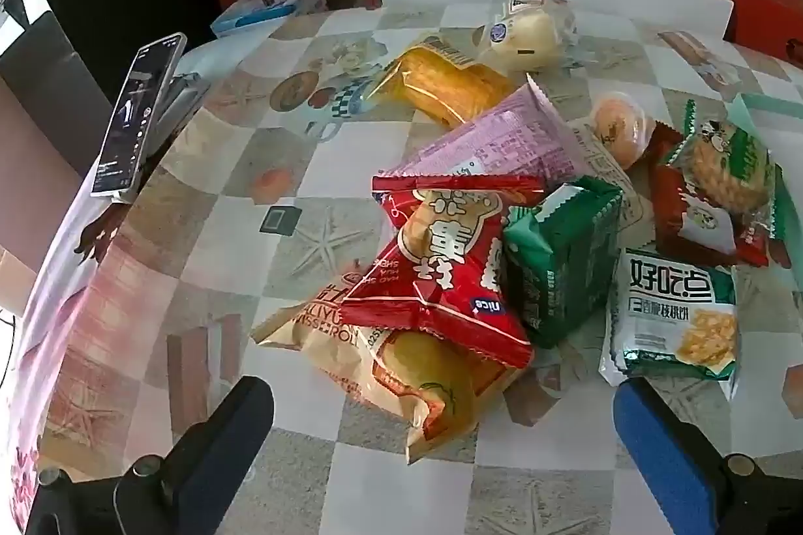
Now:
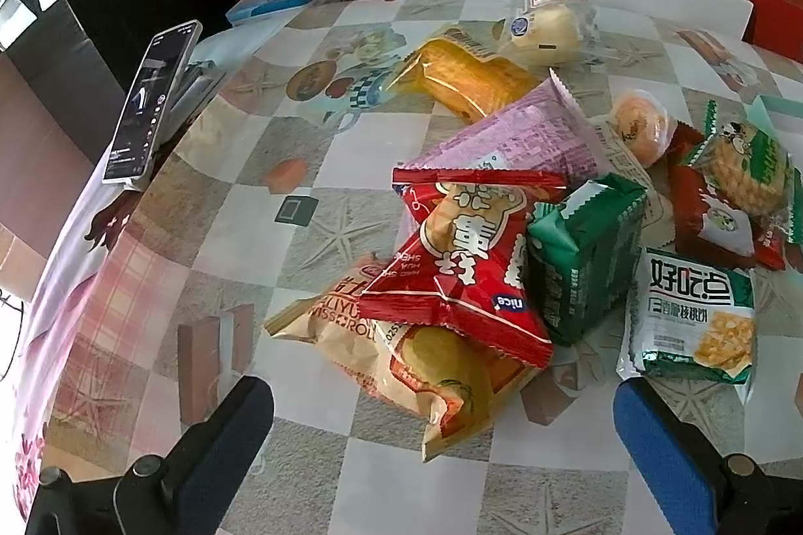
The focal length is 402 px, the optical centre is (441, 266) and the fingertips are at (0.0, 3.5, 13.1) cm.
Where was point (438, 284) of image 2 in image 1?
[417, 289]
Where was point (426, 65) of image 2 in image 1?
[406, 73]
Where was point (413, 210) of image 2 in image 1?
[392, 217]
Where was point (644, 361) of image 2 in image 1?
[625, 361]
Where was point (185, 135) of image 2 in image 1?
[171, 148]
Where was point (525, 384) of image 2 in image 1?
[507, 386]
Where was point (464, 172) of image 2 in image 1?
[442, 178]
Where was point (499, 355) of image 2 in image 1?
[480, 358]
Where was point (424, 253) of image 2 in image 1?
[402, 259]
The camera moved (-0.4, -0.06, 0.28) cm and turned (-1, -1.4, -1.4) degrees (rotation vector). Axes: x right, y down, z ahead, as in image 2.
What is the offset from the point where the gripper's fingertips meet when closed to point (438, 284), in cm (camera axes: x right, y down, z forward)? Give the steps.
Match in image 1: (417, 289)
Lens distortion: small
Corrected for the turn = (417, 289) rotated by (1, 1.4, 1.4) degrees = (426, 281)
Parallax in x = 426 - 438 = -12 px
Pixels from centre = 426 - 441 = -15 px
Depth = (focal length * move right - pixels from centre * move ahead) / parallax = (402 * (-0.4) - (-15) * 0.28) / (-12) = (-160.8 - (-4.2)) / (-12) = -156.6 / (-12) = 13.0 cm
Right of the camera = (x - centre x) * depth / focal length = (438 - 441) * 13.0 / 402 = -0.1 cm
Down from the camera = (y - centre y) * depth / focal length = (284 - 266) * 13.0 / 402 = 0.6 cm
Offset = (right, down, depth) - fingertips = (-0.1, 0.6, 13.0) - (0.0, 3.5, 13.1) = (-0.1, -2.9, -0.1) cm
Is that point where the fingertips would close? no
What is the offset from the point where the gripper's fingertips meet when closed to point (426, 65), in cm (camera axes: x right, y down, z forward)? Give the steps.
Match in image 1: (406, 73)
Lens distortion: too large to triangulate
Depth ≈ 22.3 cm
Right of the camera ≈ -0.9 cm
Down from the camera ≈ -12.2 cm
Offset = (right, down, depth) - fingertips = (-0.9, -12.2, 22.3) - (0.0, 3.5, 13.1) = (-0.9, -15.7, 9.2) cm
Is that point where the fingertips would close? no
